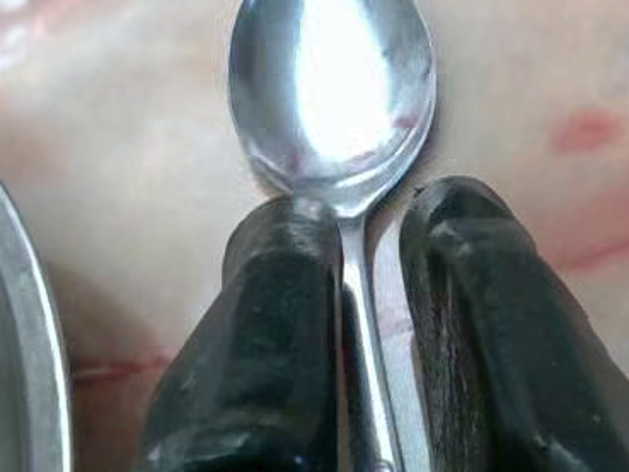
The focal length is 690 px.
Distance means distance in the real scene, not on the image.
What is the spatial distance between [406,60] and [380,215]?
0.032 meters

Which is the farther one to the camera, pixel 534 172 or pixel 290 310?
pixel 534 172

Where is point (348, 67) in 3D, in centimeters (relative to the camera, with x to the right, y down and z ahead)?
(0.7, -3.3, 13.7)

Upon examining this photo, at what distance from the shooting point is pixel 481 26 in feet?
0.470

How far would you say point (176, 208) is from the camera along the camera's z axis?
0.131 m

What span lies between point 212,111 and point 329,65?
2.6 cm

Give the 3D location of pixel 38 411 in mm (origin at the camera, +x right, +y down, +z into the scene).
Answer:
(-32, 20, 79)

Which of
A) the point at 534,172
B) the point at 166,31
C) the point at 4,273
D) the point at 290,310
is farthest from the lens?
the point at 166,31

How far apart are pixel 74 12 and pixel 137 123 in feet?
0.171

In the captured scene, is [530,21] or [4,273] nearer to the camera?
[4,273]

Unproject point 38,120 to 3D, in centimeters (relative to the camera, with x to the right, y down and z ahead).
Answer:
(-6.1, -2.5, 15.7)

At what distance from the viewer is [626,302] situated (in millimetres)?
106

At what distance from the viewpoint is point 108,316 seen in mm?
121

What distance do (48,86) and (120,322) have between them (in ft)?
0.237

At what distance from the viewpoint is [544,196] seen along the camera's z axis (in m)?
0.119

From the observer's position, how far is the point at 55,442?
0.249ft

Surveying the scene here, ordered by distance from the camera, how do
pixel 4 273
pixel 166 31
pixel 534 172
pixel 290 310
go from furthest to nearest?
pixel 166 31 > pixel 534 172 > pixel 4 273 > pixel 290 310

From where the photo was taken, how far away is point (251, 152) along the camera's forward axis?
13.6cm

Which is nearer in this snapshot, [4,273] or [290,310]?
[290,310]

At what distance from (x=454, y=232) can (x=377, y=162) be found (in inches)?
1.58

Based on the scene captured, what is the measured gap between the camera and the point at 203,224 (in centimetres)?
12.7

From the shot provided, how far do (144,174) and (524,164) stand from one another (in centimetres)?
7.3

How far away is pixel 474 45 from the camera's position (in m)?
0.140
